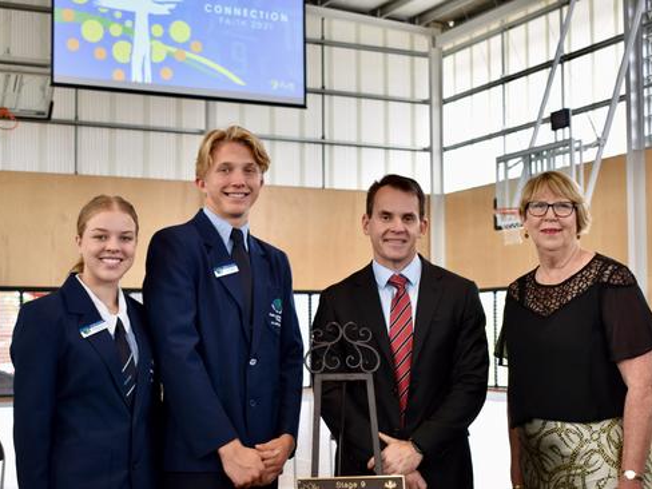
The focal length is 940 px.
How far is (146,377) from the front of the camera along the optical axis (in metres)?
3.24

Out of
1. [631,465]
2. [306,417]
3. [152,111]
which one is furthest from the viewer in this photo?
[152,111]

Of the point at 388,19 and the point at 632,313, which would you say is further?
the point at 388,19

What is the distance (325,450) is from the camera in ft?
33.9

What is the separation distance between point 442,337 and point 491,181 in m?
20.0

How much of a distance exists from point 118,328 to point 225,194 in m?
0.60

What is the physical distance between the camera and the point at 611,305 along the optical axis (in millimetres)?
3280

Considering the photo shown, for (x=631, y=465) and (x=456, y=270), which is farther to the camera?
(x=456, y=270)

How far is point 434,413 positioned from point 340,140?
20704 millimetres

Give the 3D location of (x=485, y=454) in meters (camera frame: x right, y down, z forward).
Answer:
(1.80, 2.38, 10.60)

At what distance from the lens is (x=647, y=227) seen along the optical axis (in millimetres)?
18364

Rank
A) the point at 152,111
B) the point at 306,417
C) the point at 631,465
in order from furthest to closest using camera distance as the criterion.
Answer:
1. the point at 152,111
2. the point at 306,417
3. the point at 631,465

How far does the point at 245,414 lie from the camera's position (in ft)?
10.8

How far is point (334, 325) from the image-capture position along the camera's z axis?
3.48m

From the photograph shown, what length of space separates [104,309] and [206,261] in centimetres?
39

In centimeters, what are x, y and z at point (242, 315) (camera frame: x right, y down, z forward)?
(-29, 25, 331)

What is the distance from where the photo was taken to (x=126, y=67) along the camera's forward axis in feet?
54.1

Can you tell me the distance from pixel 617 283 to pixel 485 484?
18.1 ft

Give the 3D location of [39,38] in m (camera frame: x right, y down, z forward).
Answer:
(-6.32, -4.56, 20.88)

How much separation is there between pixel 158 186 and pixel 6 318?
443 centimetres

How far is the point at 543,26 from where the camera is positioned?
70.8 feet

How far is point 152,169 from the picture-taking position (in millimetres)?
21947

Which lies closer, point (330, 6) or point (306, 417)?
point (306, 417)
